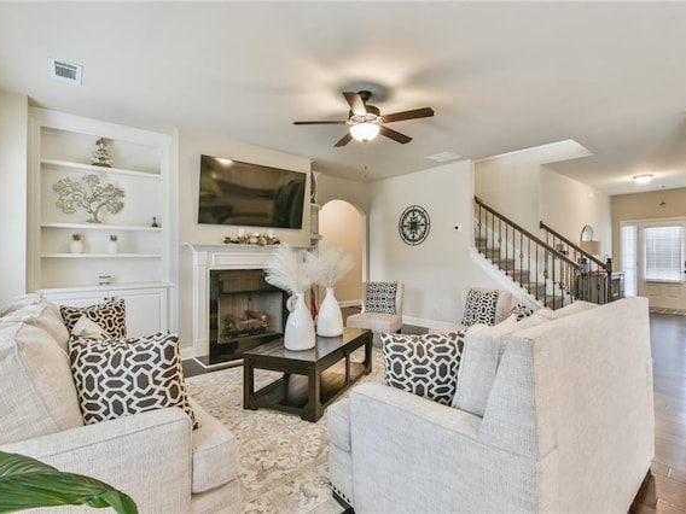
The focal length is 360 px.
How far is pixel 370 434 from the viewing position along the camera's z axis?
150 centimetres

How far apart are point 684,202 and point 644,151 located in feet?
13.5

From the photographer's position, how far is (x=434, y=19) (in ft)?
7.27

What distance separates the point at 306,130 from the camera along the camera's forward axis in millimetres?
4215

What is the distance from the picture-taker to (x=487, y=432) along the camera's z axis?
1.14 meters

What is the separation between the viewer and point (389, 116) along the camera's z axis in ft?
10.2

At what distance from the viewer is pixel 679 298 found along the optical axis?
7511mm

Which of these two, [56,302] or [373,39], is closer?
[373,39]

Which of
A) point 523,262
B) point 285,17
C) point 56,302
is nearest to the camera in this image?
point 285,17

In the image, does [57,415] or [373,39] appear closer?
[57,415]

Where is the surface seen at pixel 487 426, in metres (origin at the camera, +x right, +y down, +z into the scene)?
(0.47, 0.55, 1.14)

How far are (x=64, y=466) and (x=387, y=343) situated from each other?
1191 mm

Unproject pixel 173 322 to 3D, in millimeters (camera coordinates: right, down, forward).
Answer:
(-2022, 788, 4373)

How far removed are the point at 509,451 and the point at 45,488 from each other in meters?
1.12

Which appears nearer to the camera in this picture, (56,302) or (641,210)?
(56,302)

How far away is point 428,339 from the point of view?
1.59 metres

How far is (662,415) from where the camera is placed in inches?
105

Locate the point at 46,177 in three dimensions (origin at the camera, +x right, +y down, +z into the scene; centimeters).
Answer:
(-317, -85, 397)

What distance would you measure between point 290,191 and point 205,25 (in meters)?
2.87

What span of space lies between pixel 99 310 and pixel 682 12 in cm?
432

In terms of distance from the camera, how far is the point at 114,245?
4.24 m

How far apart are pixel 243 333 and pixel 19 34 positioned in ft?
11.4

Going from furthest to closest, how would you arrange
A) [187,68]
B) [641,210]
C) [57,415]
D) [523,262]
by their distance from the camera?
[641,210], [523,262], [187,68], [57,415]
